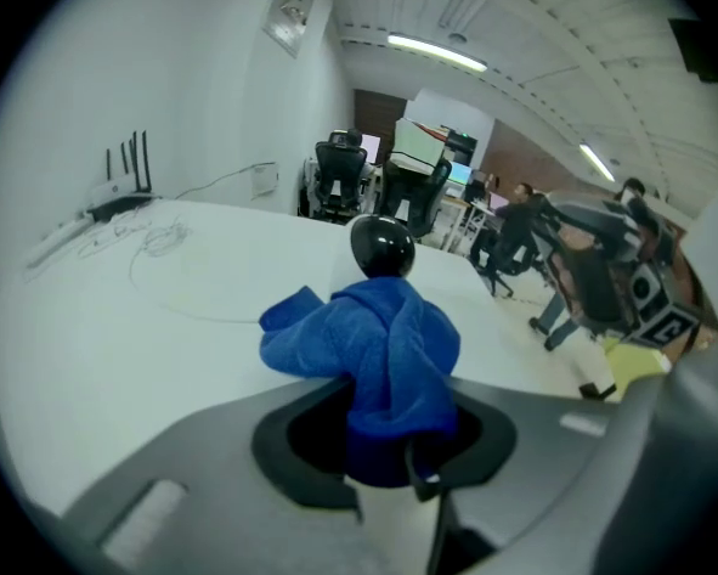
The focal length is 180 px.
Judging by eye, the spot at pixel [203, 317] is 15.7 cm from the camera.
Judging by eye, the spot at pixel [390, 191] is 131.2 cm from the camera.
Judging by eye, the spot at pixel [512, 283] is 204.8 cm from the camera.
